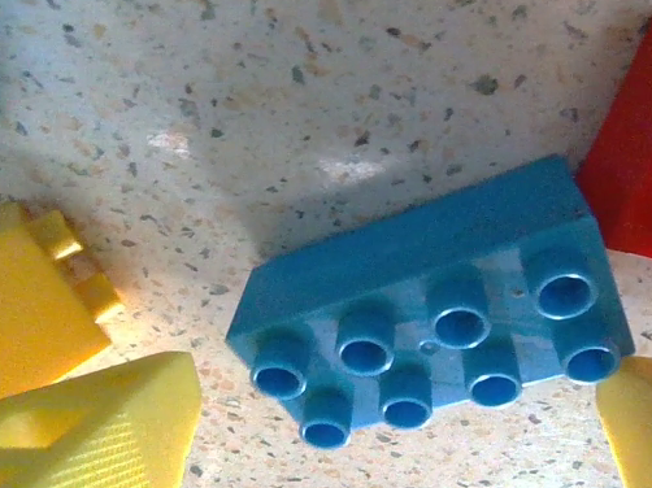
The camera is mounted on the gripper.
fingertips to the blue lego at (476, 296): 1.1 inches
